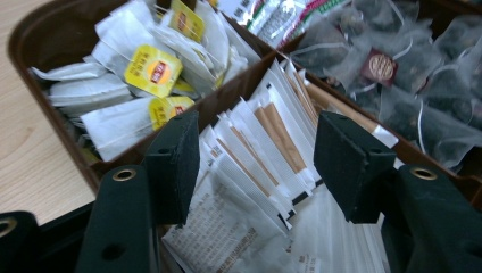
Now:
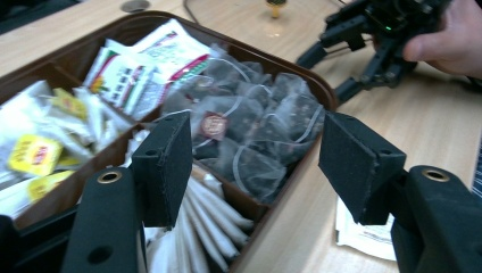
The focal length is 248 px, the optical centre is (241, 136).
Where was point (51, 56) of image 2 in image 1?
out of view
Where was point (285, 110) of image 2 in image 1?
[467, 66]
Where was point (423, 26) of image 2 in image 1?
out of view
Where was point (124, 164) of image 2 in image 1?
[252, 99]
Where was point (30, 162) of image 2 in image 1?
[147, 78]
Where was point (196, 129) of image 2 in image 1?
[357, 69]
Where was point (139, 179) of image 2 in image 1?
on the gripper
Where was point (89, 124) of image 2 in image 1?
[209, 46]
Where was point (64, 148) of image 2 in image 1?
[183, 69]
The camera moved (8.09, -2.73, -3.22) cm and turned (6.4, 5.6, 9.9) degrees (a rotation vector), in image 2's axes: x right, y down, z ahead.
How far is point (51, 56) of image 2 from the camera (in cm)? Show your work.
In image 1: out of view, so can't triangulate
Depth ~ 23.5 cm
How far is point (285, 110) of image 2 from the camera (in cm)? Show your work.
In image 1: (467, 66)
Lens distortion: small
Corrected for the turn = (467, 66) rotated by (-6.4, -5.6, -9.9) degrees = (409, 67)
Shift in x = 409 - 285 = 124 px
Pixels from centre = 409 - 241 = 168 px
Depth = (focal length * move right - pixels from centre * move ahead) / shift = (248 * 8.09 - 168 * (-3.22)) / 124 = (2006.32 - (-540.96)) / 124 = 2547.28 / 124 = 20.5 cm
